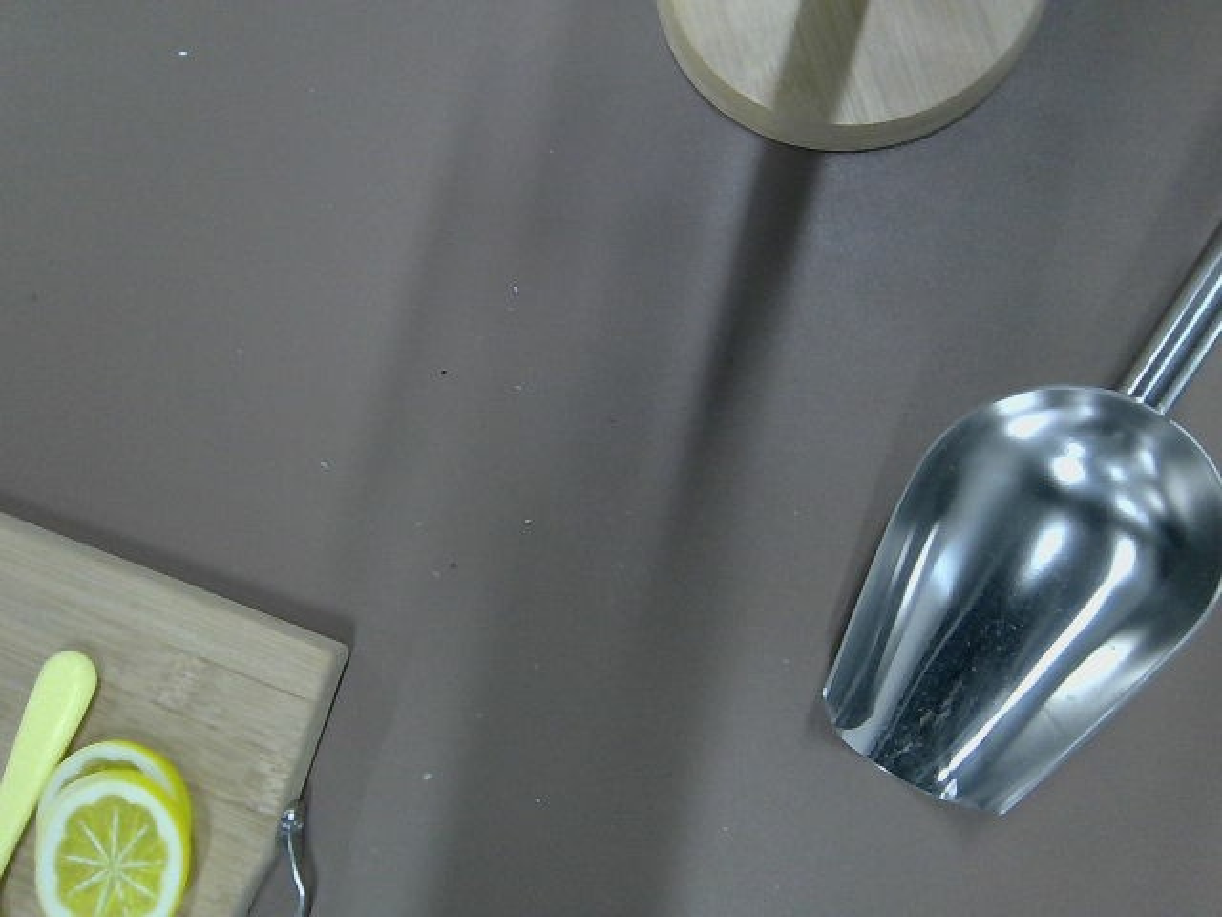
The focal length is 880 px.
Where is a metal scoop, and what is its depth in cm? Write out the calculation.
Pixel: (1045, 568)
Opposite edges: (966, 417), (1186, 637)
Size in the image = √((1186 − 966)² + (637 − 417)²) = 311 px
Actual size ≈ 10.0 cm
Depth = focal length × actual size / size in the image = 880 × 10.0 / 311 = 28.3 cm
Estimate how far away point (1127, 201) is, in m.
0.329
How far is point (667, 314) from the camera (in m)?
0.345
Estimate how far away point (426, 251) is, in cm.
35.9
